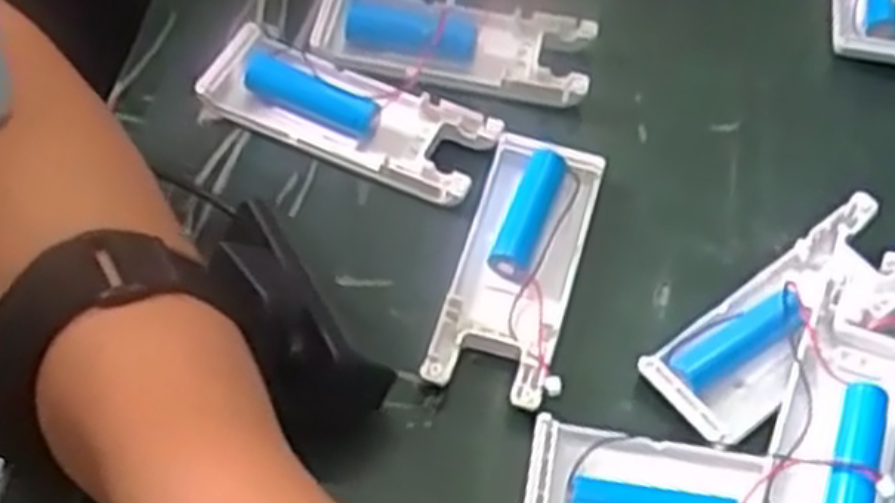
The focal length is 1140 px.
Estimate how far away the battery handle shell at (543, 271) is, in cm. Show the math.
Opposite edges: (585, 152), (515, 408)
Physical size ~ 9.0 cm
Size in the image = sqrt((585 - 515)**2 + (408 - 152)**2) = 265 px
Depth = focal length * physical size / size in the image = 1140 * 9.0 / 265 = 38.7 cm
